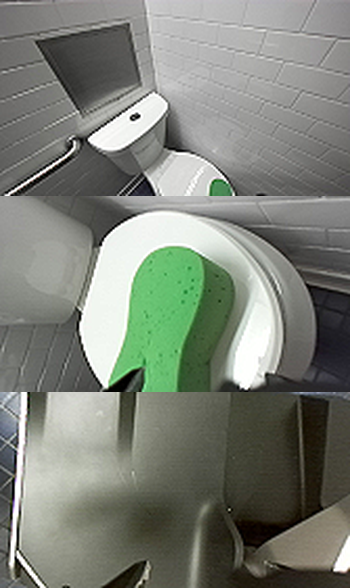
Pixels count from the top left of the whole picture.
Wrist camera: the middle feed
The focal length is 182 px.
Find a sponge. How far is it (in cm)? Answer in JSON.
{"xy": [177, 315], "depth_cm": 18.0}
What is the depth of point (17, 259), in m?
0.397
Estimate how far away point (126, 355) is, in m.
0.225
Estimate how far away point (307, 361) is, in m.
0.201
